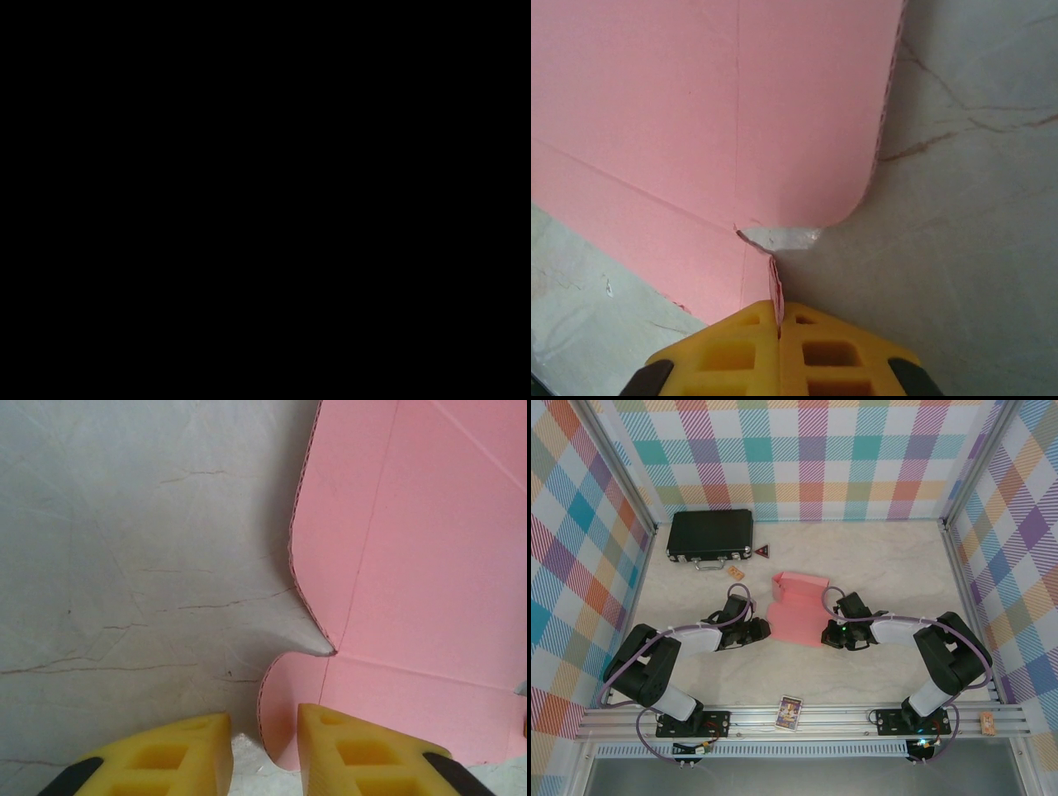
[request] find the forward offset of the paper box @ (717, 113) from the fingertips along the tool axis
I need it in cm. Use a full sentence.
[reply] The approach-axis offset between the TCP and the paper box @ (717, 113) is 2.0 centimeters.
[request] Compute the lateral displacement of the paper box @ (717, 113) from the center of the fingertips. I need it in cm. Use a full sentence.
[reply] The left/right displacement of the paper box @ (717, 113) relative to the tool tip is 1.6 centimeters left.
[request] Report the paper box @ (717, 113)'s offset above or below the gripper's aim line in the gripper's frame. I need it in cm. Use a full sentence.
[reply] To bring the jaws onto the paper box @ (717, 113) vertically in the wrist view, the gripper should travel 5.2 centimeters up.
